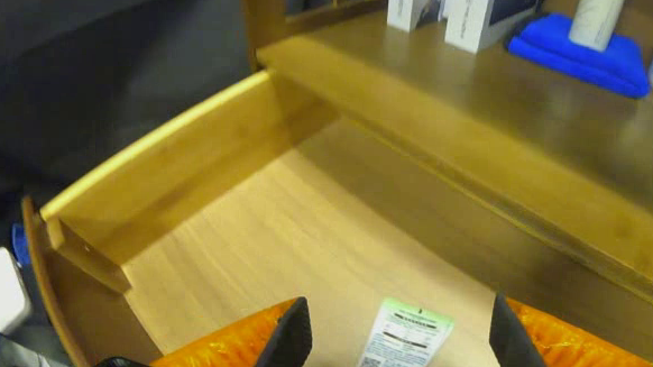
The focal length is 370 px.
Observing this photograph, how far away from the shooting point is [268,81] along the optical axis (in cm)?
30.7

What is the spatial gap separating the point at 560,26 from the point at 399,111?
0.228 metres

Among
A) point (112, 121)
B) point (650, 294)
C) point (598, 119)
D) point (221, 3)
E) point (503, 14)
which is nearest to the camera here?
point (650, 294)

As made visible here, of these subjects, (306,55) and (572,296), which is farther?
(306,55)

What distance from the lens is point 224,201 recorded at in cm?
33.8

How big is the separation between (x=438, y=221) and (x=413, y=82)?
0.134 metres

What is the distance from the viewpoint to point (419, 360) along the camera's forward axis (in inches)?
8.67

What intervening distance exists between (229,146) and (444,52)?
0.210 metres

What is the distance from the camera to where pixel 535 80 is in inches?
9.72

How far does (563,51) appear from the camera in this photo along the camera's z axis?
0.815ft

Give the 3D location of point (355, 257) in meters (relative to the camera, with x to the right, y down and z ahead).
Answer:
(0.021, 0.067, 0.286)

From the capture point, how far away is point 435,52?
283 mm

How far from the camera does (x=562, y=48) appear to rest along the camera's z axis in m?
0.248

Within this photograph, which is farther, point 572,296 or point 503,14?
point 503,14

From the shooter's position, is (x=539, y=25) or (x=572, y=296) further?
(x=539, y=25)

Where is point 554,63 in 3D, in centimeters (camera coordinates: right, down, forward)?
(19.1, -11.9, 25.4)

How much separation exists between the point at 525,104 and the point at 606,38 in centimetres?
15.7

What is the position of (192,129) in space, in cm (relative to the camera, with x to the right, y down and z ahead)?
(-11.1, -4.7, 28.3)

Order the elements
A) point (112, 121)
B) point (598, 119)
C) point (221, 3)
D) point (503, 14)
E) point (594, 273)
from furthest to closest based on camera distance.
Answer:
point (112, 121)
point (221, 3)
point (503, 14)
point (594, 273)
point (598, 119)

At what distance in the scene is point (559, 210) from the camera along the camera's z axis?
6.33 inches

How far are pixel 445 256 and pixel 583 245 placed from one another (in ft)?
0.448

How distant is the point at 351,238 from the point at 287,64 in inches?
6.68

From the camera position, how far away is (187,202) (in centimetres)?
31.9
